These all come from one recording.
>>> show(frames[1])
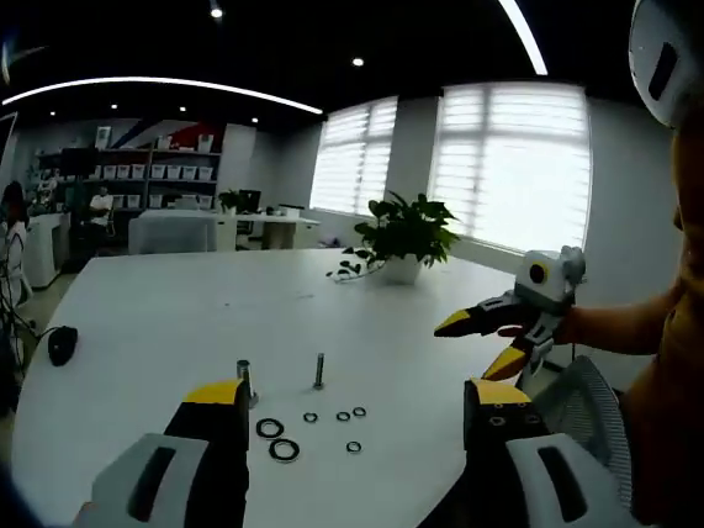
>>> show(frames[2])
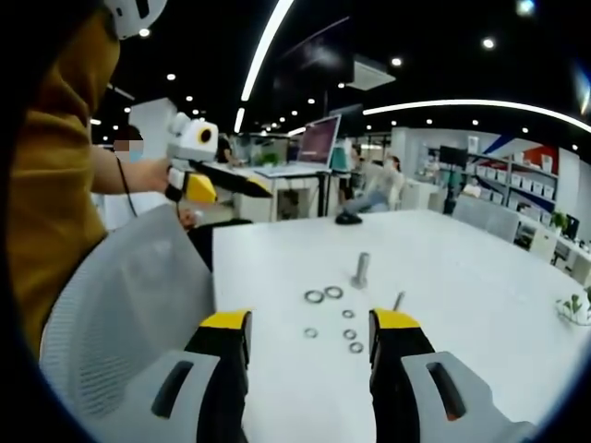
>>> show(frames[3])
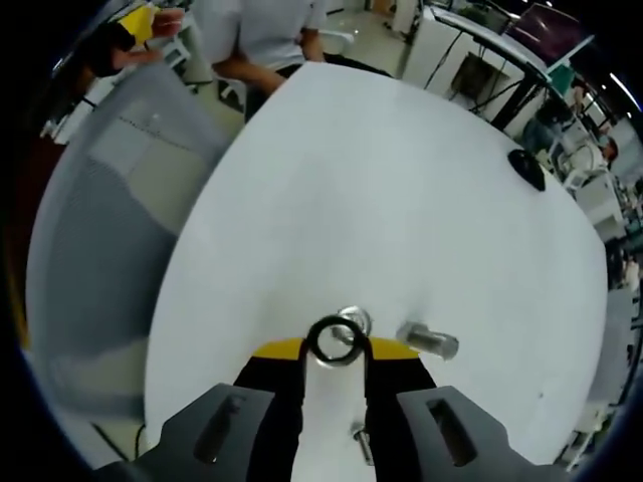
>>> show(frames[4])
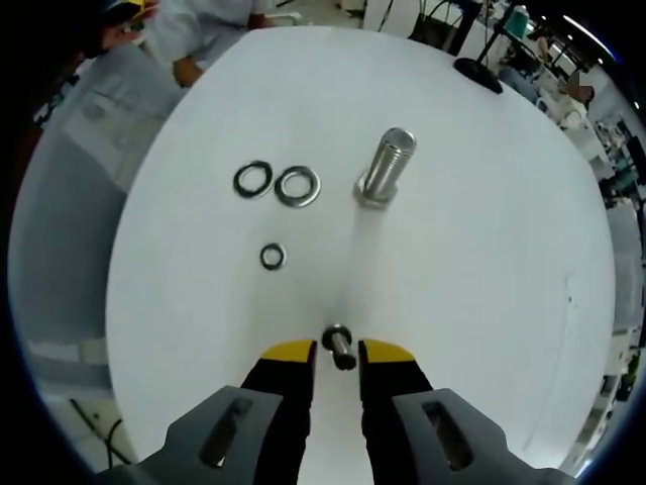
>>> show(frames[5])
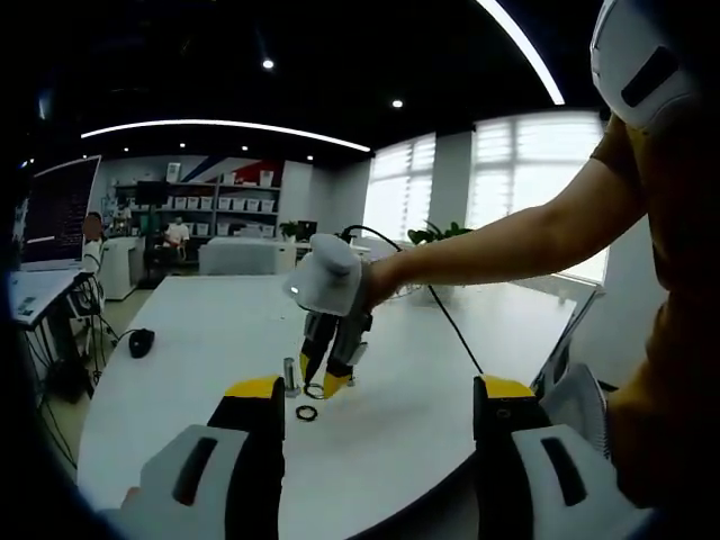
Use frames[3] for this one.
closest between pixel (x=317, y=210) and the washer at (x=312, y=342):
the washer at (x=312, y=342)
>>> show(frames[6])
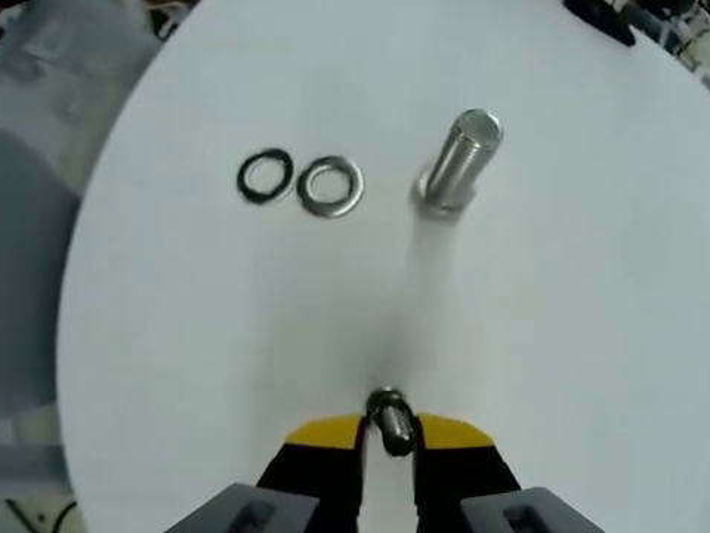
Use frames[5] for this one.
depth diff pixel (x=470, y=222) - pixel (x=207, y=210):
-1.12 metres
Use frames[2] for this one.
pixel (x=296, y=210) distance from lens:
2.73 metres
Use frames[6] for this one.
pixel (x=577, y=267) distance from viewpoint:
0.15 metres
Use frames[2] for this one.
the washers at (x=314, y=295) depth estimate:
0.32 metres
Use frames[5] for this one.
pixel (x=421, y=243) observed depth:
1.09 metres
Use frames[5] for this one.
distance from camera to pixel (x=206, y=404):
0.27 metres
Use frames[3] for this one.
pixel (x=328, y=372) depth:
0.17 metres
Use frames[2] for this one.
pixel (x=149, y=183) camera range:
0.25 metres
